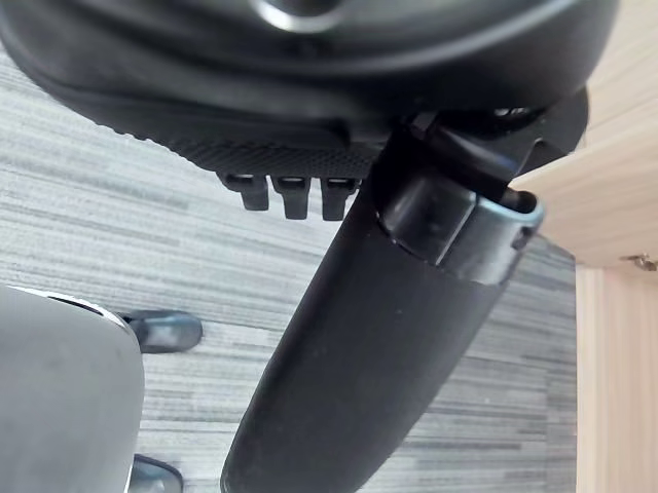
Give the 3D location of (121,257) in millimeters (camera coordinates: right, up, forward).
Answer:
(-377, 8, 534)

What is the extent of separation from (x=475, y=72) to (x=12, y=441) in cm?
18.7

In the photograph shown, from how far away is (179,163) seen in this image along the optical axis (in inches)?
23.30

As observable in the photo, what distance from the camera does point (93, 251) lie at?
519mm

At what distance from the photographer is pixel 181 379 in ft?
1.770

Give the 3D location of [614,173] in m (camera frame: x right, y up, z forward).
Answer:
(0.534, 0.173, 0.593)

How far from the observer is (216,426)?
548 mm

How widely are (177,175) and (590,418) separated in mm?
1199

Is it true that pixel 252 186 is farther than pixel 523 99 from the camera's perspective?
Yes

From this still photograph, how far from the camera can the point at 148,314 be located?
1.710 feet

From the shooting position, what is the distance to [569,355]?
0.901 m

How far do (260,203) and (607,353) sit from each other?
1.125 meters

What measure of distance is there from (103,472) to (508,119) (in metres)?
0.223

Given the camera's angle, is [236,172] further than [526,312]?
No

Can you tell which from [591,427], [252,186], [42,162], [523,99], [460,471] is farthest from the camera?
[591,427]

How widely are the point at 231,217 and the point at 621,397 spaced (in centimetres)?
115.9

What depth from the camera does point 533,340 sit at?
85.8 centimetres

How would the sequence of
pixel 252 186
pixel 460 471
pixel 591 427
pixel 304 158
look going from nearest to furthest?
1. pixel 304 158
2. pixel 252 186
3. pixel 460 471
4. pixel 591 427

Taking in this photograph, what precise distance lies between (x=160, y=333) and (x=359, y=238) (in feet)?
1.830

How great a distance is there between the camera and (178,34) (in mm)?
36

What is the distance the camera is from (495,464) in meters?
0.751

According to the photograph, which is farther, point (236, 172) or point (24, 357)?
point (24, 357)

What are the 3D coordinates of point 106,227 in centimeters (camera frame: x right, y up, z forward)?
(-40.3, 5.9, 53.3)
